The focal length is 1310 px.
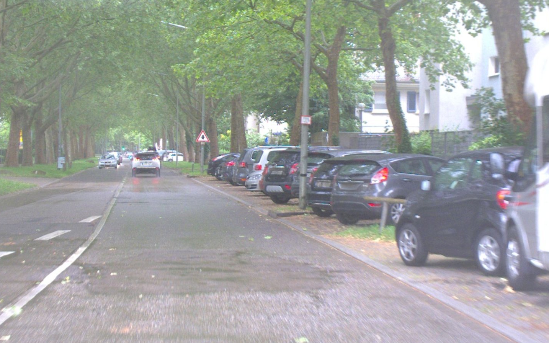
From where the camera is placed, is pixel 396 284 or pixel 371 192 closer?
pixel 396 284

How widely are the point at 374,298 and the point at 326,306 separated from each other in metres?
0.98

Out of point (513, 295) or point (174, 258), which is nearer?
point (513, 295)

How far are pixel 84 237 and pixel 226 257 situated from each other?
543 centimetres

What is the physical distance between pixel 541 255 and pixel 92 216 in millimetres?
19344

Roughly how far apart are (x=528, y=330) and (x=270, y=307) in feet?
9.38

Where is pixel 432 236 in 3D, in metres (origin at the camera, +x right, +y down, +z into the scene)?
(2.06, 0.83, 17.17)

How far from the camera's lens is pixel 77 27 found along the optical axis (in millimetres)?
70242

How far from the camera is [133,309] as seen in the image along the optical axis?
1306 centimetres

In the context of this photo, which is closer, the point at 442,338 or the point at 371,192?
the point at 442,338

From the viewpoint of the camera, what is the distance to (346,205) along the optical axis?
88.3ft

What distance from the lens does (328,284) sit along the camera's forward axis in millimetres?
15673

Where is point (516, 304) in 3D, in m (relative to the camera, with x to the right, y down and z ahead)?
(2.46, 1.35, 13.44)

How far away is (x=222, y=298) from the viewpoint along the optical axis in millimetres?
14111

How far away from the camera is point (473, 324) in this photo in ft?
39.2

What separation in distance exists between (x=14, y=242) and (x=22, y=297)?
9030 millimetres

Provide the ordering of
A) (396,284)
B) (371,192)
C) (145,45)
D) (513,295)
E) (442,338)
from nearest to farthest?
(442,338)
(513,295)
(396,284)
(371,192)
(145,45)

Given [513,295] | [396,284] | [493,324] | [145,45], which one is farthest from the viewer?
[145,45]

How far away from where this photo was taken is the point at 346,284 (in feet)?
51.1

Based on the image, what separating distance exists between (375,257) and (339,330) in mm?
7756

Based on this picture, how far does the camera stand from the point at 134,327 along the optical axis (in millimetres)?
11523

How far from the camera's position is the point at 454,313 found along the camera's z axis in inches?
491

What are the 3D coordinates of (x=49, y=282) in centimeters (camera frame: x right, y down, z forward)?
(-272, 133, 1577)
